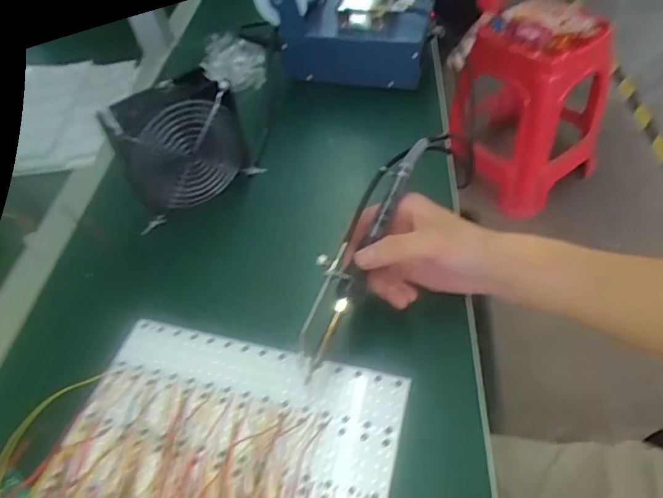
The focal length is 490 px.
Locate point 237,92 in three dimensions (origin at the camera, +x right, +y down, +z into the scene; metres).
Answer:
(-0.127, -0.212, 0.669)

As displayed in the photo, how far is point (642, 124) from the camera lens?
5.903ft

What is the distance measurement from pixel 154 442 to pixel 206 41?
655 millimetres

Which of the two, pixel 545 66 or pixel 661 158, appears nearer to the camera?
pixel 545 66

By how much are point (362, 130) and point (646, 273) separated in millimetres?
443

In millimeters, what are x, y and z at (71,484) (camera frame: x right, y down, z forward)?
(-184, 167, 350)

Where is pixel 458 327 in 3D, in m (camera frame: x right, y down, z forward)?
(0.102, 0.063, 0.396)

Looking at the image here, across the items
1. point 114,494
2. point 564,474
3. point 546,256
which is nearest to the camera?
point 114,494

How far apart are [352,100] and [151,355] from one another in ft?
1.40

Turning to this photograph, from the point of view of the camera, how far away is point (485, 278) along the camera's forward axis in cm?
39.5

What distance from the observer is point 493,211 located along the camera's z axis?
1.50 m

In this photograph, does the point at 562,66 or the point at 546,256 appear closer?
the point at 546,256

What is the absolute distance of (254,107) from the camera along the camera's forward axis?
70.9 centimetres

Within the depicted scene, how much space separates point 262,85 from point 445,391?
47.8 cm

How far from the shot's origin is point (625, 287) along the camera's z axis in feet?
1.25

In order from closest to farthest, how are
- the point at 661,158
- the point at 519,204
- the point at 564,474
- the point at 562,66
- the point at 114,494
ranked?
1. the point at 114,494
2. the point at 564,474
3. the point at 562,66
4. the point at 519,204
5. the point at 661,158

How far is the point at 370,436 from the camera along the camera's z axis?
354 millimetres

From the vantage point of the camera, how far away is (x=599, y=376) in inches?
45.57

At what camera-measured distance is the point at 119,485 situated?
34.8 centimetres

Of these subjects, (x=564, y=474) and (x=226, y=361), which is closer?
(x=226, y=361)

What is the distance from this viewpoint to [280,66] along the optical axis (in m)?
0.65

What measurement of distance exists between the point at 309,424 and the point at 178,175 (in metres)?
0.27

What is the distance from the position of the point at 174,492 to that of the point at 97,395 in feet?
0.35
